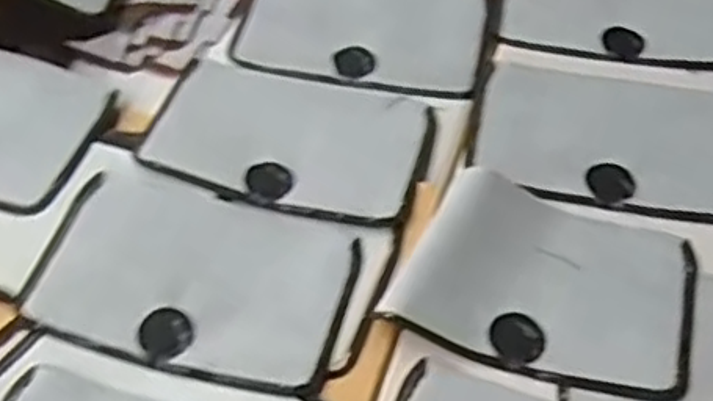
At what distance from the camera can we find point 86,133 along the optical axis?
725 mm

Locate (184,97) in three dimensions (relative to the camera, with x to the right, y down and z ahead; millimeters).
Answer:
(-140, -83, 742)

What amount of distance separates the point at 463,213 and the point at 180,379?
23.1 centimetres

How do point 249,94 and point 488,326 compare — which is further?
point 249,94

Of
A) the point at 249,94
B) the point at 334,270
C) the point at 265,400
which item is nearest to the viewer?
the point at 265,400

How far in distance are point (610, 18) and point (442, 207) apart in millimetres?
266

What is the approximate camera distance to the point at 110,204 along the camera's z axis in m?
0.68

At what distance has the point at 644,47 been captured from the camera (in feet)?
2.60

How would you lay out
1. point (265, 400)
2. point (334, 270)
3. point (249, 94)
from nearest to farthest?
1. point (265, 400)
2. point (334, 270)
3. point (249, 94)

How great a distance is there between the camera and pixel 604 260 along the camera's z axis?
663 mm

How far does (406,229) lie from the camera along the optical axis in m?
0.68

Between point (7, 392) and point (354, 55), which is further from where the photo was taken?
point (354, 55)

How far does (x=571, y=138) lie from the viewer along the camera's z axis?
0.73 m

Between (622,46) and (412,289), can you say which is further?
(622,46)

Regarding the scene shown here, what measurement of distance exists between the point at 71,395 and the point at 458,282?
270mm

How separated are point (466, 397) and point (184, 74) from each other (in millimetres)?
367

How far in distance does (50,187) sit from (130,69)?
0.14 meters

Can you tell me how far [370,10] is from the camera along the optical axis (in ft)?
2.67

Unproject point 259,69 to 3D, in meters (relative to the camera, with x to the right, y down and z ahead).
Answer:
(-0.083, -0.112, 0.781)

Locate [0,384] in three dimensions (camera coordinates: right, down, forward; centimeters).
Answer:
(-23.6, 12.2, 60.5)

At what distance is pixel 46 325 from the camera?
0.63 m

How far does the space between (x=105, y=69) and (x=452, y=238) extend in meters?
0.33

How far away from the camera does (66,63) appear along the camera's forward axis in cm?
77.6
